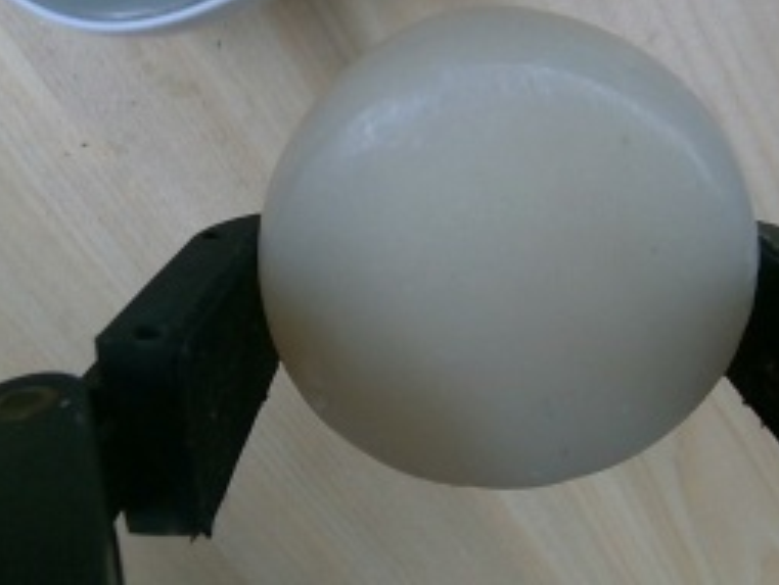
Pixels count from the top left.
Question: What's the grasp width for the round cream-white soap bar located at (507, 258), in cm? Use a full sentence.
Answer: The real width of the round cream-white soap bar located at (507, 258) is roughly 6.1 centimeters.

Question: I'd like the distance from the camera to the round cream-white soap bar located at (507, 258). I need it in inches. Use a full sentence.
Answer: Relative to the camera, the round cream-white soap bar located at (507, 258) sits at a depth of 3.0 inches.

